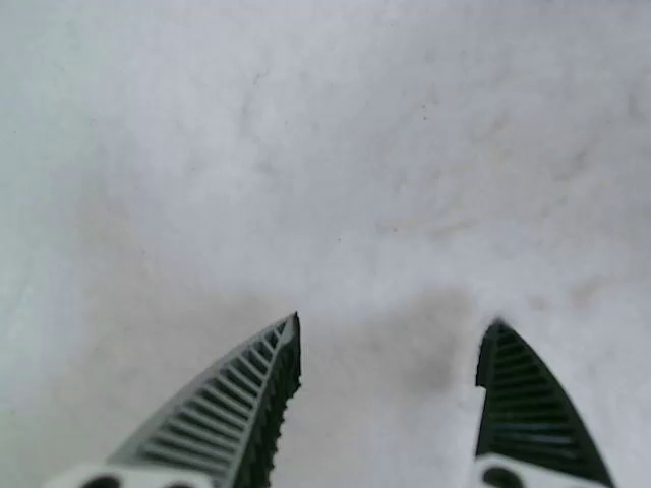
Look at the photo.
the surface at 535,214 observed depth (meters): 0.15
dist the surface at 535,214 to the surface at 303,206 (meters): 0.08
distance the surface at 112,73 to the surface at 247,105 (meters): 0.06
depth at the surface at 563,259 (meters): 0.14
